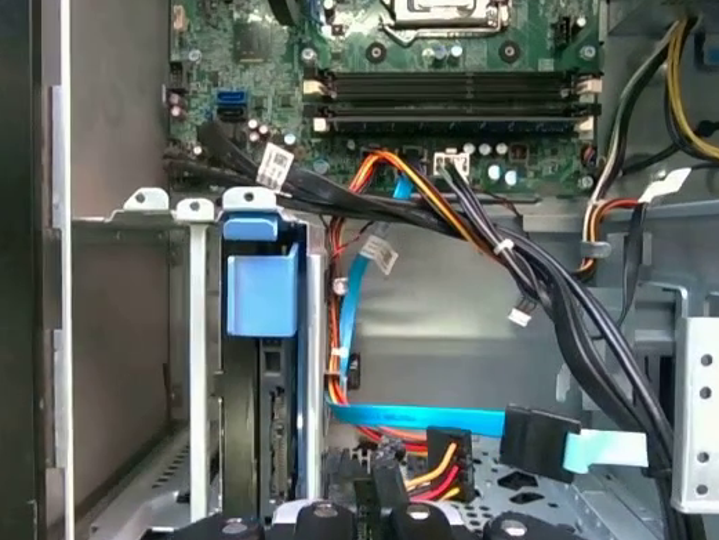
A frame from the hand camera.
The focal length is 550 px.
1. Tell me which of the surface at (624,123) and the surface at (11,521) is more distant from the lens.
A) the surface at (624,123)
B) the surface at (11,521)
A)
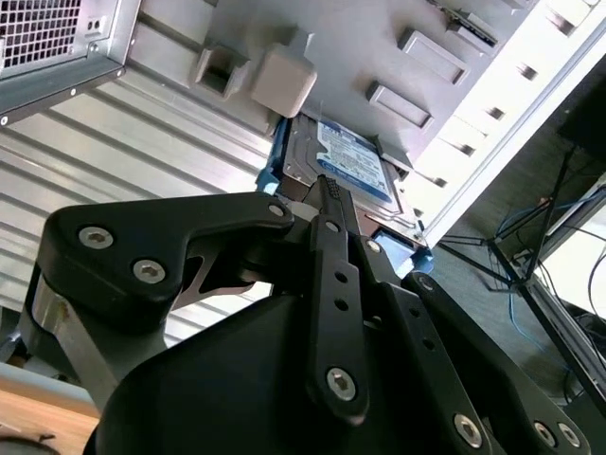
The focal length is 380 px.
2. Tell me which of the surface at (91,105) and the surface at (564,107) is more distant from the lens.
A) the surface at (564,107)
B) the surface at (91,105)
A)
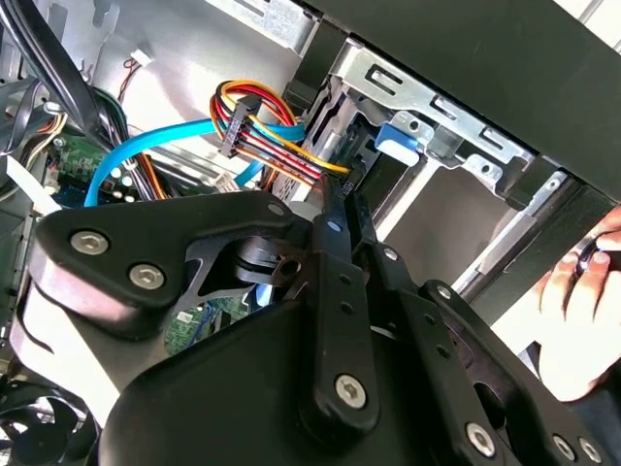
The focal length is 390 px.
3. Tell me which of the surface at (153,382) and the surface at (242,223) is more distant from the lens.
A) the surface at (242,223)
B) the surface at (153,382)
A)
